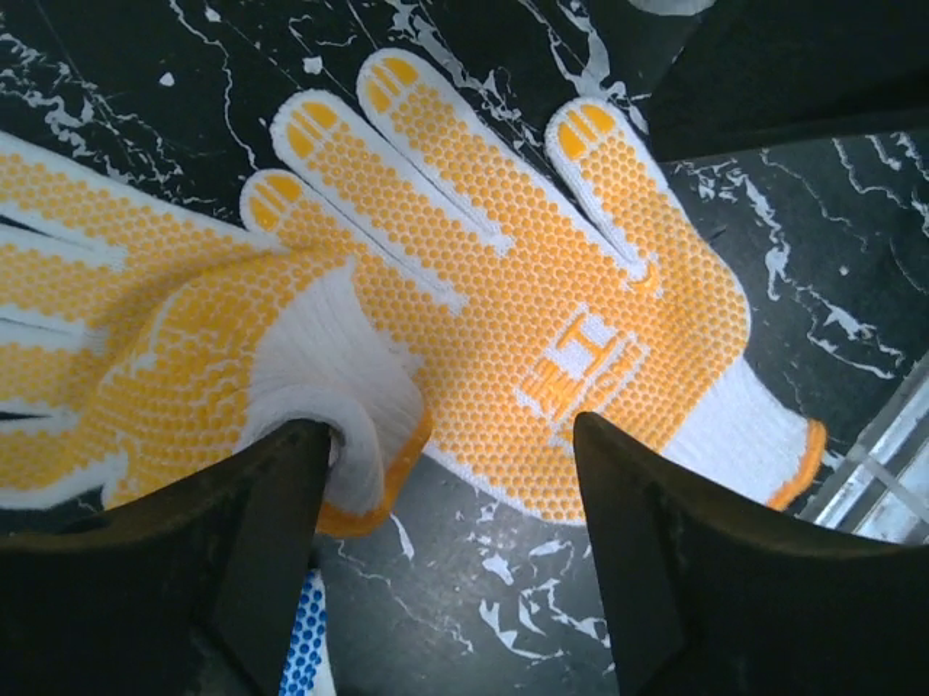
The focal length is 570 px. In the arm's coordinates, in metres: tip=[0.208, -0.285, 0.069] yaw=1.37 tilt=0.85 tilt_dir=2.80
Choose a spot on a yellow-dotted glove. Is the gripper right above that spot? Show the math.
Yellow-dotted glove: pixel (537, 315)
Where the gripper would land: (429, 402)
Gap right in the picture ≈ 0.040 m
Gap up in the picture ≈ 0.032 m
Picture right, in the arm's axes = (cos(yaw), sin(yaw)) = (cos(1.37), sin(1.37)) = (0.199, 0.980)
Picture up, in the arm's axes = (-sin(yaw), cos(yaw)) = (-0.980, 0.199)
Move = gap right × picture right + gap up × picture up = 0.040 × (0.199, 0.980) + 0.032 × (-0.980, 0.199) = (-0.023, 0.046) m
New position = tip + move = (0.208, -0.285) + (-0.023, 0.046) = (0.185, -0.239) m
Length of the move = √((-0.023)² + 0.046²) = 0.051 m
Lined up (within 0.02 m)? 0.051 ≥ 0.02, so no
